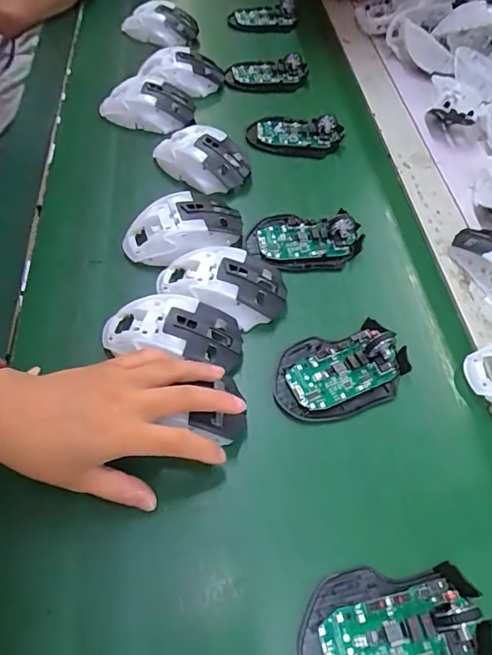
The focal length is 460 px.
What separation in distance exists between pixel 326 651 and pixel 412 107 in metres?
0.608

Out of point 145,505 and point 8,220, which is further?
point 8,220

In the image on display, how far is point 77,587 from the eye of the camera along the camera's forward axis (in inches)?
11.40

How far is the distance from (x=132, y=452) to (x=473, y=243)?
37.0cm

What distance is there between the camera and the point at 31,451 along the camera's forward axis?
0.279m

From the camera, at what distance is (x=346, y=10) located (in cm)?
70.5

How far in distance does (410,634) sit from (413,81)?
0.642m

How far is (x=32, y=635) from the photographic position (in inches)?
10.74

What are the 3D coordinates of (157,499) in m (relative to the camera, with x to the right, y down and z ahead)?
(-0.061, 0.119, 0.317)

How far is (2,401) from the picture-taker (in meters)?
0.277

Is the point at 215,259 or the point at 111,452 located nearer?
the point at 111,452

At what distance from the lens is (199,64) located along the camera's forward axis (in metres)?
0.572

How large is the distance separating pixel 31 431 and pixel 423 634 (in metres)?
0.267

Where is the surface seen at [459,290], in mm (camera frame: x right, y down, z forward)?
(206, -36, 440)

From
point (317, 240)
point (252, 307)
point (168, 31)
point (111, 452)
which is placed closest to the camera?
point (111, 452)

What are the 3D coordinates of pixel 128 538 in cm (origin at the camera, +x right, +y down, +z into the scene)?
(-7.9, 14.2, 30.7)

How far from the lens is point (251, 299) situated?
0.391 meters

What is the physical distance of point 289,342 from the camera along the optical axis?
1.290 ft

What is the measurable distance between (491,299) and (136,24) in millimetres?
598

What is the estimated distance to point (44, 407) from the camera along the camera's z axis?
28.1cm

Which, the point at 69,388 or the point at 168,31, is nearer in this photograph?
the point at 69,388

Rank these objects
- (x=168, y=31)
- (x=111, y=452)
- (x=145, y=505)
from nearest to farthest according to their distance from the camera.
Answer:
1. (x=111, y=452)
2. (x=145, y=505)
3. (x=168, y=31)

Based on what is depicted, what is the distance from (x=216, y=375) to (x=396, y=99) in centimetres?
49.2
